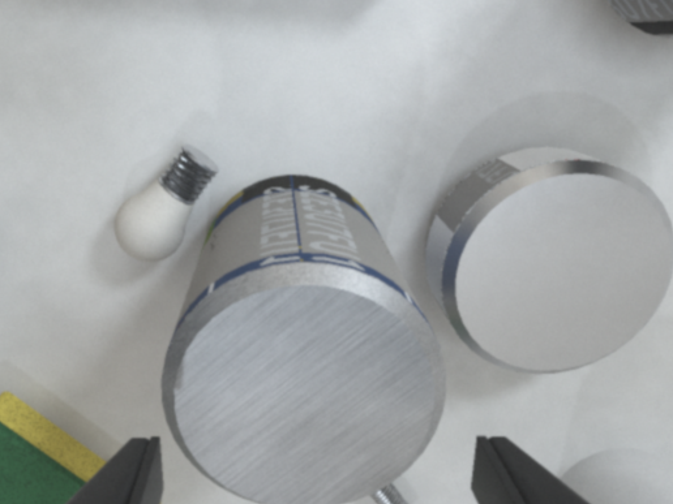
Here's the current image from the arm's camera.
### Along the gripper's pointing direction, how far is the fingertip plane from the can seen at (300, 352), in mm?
19 millimeters.

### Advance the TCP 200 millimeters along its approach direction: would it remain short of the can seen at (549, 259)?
No.

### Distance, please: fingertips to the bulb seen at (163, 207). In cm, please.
12.2 centimeters.

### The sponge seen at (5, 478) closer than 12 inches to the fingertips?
Yes.

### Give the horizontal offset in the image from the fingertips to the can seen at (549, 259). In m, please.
0.090 meters right.

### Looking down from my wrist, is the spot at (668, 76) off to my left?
No.

